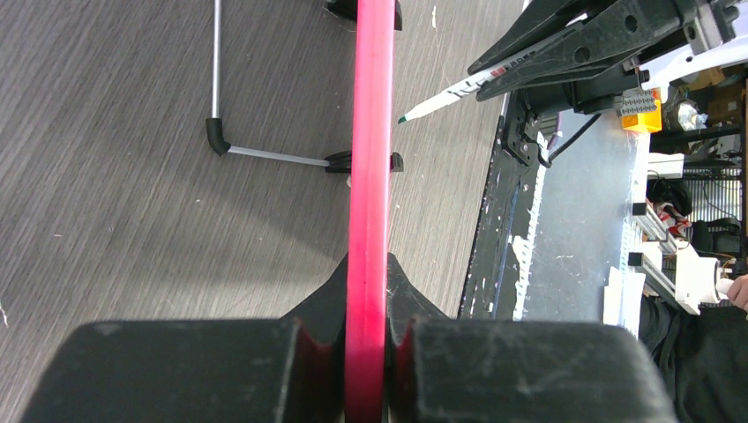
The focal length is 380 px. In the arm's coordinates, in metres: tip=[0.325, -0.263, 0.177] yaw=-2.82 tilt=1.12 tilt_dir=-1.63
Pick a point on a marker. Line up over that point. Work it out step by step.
Marker: at (468, 85)
Spot straight below the gripper: (233, 257)
Error right in the picture ~ 0.105 m
Error up in the picture ~ 0.113 m
Picture right, in the arm's axes = (cos(yaw), sin(yaw)) = (cos(-2.82), sin(-2.82)) = (-0.949, -0.316)
Picture up, in the arm's axes = (-sin(yaw), cos(yaw)) = (0.316, -0.949)
Move = error right * picture right + error up * picture up = 0.105 * (-0.949, -0.316) + 0.113 * (0.316, -0.949) = (-0.064, -0.140) m
Goal = tip + move = (0.325, -0.263) + (-0.064, -0.140) = (0.261, -0.403) m
Distance to move = sqrt((-0.064)**2 + (-0.140)**2) = 0.154 m
Lined up already (within 0.02 m)? 0.154 >= 0.02, so no
